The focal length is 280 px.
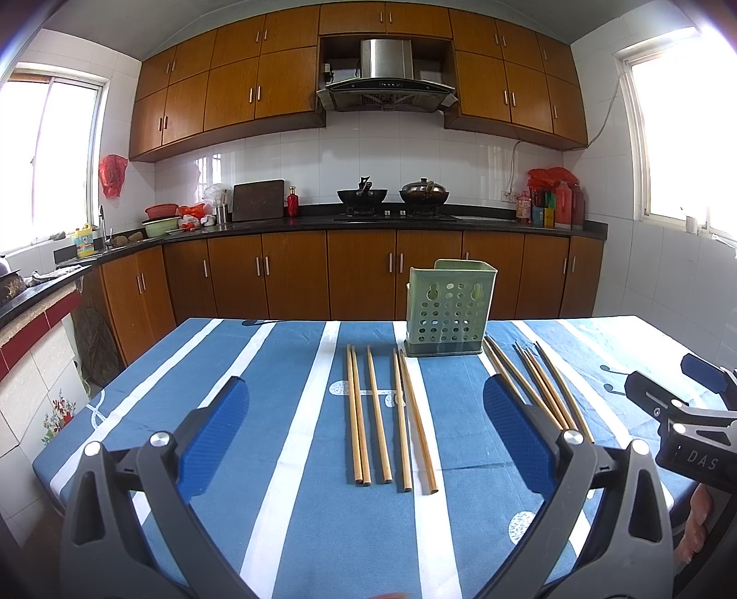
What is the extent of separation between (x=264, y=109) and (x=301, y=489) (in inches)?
76.54

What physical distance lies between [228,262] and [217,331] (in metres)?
1.199

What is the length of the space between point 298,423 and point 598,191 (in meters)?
2.336

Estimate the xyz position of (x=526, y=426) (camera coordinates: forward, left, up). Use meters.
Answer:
(0.079, -0.054, -0.043)

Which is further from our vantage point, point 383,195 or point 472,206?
point 472,206

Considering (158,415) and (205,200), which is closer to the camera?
(158,415)

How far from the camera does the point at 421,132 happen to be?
1810 millimetres

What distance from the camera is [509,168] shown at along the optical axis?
6.137 ft

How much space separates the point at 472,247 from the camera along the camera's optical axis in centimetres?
152.3

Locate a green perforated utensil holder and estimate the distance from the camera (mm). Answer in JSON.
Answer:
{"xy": [450, 310], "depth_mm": 414}

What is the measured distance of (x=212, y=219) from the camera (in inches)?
75.55

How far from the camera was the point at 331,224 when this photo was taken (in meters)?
1.486

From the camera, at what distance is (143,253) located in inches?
51.69

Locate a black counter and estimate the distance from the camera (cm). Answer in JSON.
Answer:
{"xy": [369, 221], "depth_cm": 150.9}

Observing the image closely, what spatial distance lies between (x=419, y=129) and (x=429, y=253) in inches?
41.24

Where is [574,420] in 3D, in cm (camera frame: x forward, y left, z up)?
(26.2, -25.9, -15.1)

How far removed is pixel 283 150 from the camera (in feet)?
6.087

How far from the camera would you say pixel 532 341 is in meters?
0.472
